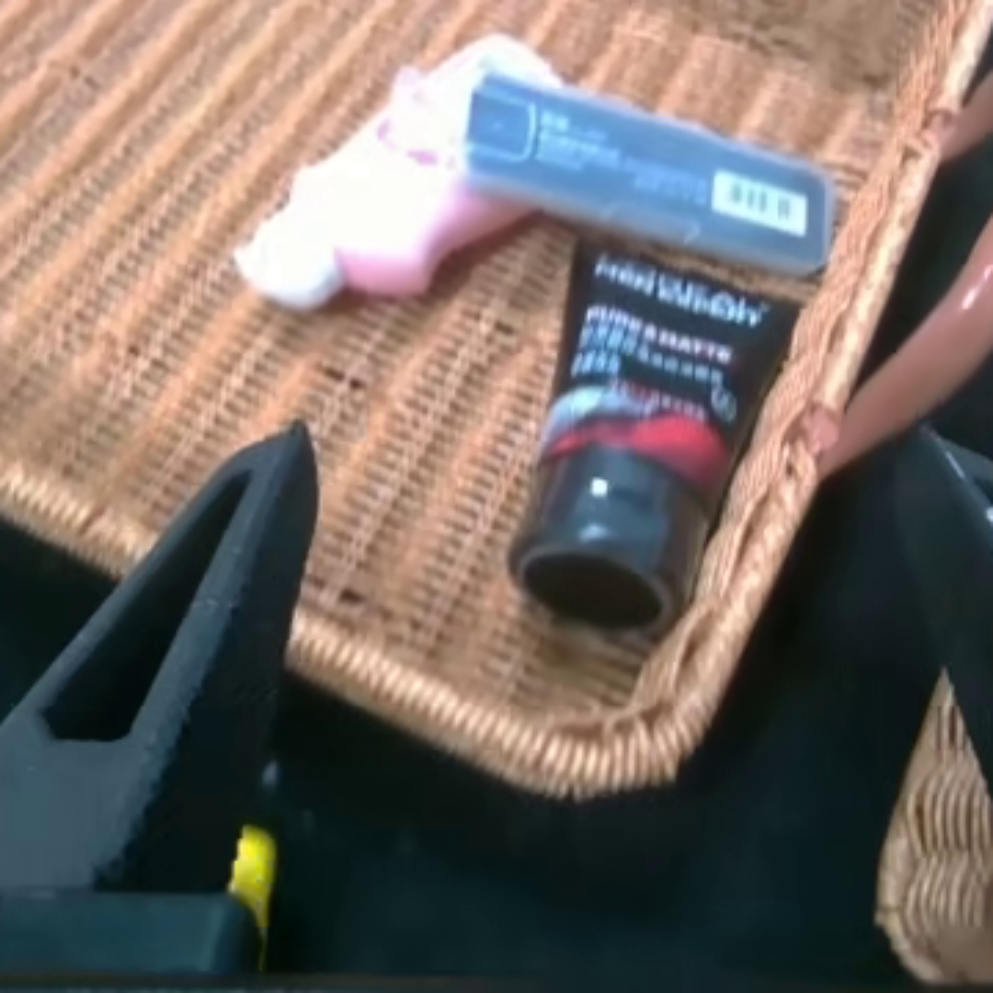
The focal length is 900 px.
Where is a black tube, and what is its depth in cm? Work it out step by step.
Position in the image: (674, 340)
Edge pixels: (547, 421), (729, 475)
Apparent size = √((729 - 547)² + (475 - 421)²) = 190 px
Physical size ≈ 5.0 cm
Depth = focal length · physical size / apparent size = 900 · 5.0 / 190 = 23.7 cm
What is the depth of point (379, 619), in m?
0.252
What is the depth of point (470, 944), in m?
0.230
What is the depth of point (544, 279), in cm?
29.5
